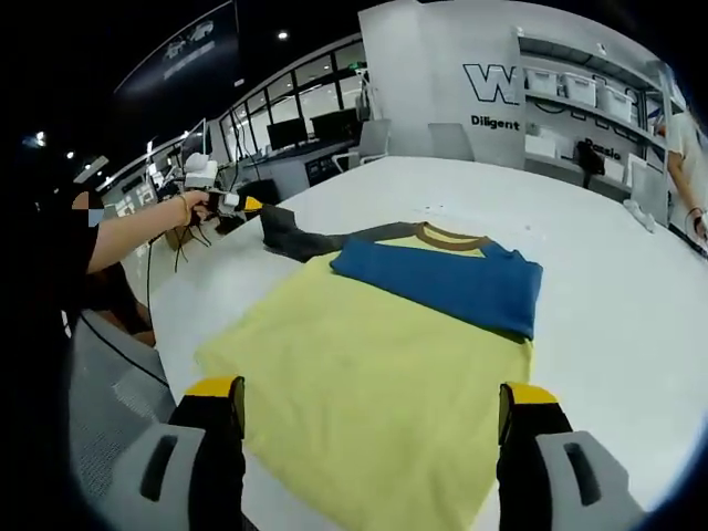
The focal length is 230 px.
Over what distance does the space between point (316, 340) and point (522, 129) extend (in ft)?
6.693

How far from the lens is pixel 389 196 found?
1.942 ft

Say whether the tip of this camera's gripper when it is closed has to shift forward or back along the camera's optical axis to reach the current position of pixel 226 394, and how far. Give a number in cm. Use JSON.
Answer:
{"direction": "back", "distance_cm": 4.8}

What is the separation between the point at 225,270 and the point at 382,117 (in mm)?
2522

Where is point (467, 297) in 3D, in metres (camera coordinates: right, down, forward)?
(0.125, 0.024, 0.270)

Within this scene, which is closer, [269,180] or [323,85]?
[269,180]

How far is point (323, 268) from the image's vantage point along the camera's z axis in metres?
0.368

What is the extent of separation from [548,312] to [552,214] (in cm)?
36.4

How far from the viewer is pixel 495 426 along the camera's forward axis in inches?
5.89

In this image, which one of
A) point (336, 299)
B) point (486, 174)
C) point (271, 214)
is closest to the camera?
point (336, 299)

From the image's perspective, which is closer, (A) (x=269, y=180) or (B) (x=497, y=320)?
(B) (x=497, y=320)

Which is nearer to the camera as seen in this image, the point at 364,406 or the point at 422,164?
the point at 364,406

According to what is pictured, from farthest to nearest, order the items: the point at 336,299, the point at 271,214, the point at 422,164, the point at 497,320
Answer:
the point at 422,164 → the point at 271,214 → the point at 336,299 → the point at 497,320

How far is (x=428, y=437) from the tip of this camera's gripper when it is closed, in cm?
9.4

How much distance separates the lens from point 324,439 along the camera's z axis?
16.7 centimetres

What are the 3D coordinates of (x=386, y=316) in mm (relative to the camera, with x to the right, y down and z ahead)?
(23, 47, 272)

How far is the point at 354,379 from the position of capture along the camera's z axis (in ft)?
0.702

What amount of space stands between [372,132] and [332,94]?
6.461 feet

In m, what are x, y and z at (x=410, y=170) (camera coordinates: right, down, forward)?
(0.164, -0.397, 0.794)

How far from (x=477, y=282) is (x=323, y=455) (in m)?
0.268

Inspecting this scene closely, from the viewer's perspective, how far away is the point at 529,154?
52.37 inches

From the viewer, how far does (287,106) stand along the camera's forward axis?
347.2cm

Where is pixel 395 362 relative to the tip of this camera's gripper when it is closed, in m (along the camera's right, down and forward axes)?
(0.017, 0.030, 0.095)

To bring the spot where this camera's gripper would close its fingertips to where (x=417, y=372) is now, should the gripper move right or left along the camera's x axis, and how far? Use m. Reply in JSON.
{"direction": "right", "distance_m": 0.038}

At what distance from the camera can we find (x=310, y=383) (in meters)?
0.215

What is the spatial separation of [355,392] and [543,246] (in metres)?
0.396

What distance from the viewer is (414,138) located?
221.9cm
